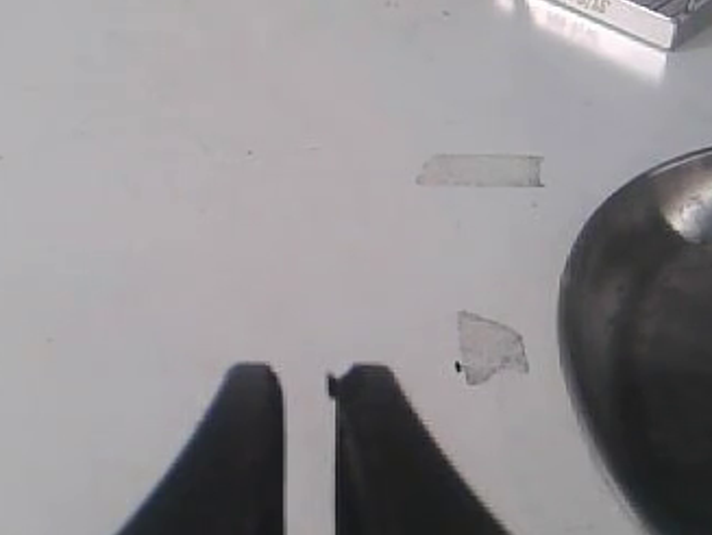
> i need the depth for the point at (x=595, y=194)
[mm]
It's about 407mm away.
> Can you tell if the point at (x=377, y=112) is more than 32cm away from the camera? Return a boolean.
True
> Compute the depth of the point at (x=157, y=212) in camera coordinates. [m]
Its depth is about 0.378m.
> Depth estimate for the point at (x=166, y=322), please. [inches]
13.3in.
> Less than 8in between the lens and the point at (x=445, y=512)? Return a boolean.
True
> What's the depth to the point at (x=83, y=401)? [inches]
12.2in or so.
